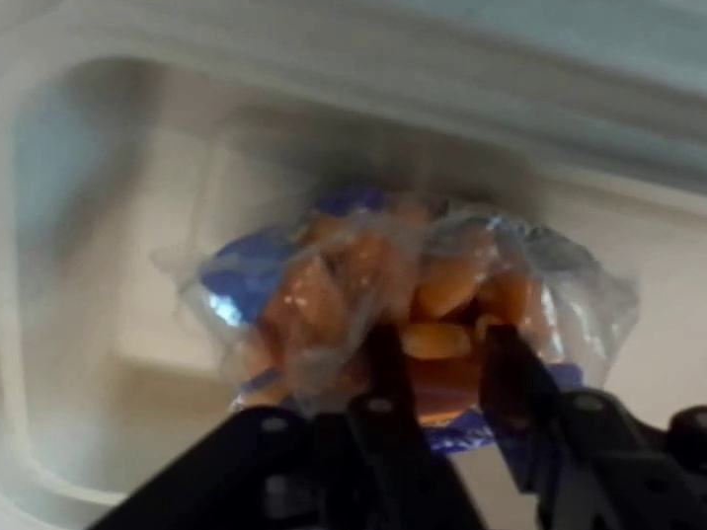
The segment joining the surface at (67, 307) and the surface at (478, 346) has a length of 106 millimetres.
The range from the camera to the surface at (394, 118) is 149 millimetres.
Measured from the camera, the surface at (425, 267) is 159 millimetres away.
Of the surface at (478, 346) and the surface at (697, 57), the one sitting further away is the surface at (478, 346).
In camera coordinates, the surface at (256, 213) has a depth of 170 millimetres.
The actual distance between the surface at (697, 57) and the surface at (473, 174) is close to 47 millimetres.
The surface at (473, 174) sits 164 millimetres from the camera.
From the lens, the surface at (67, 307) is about 186 millimetres away.
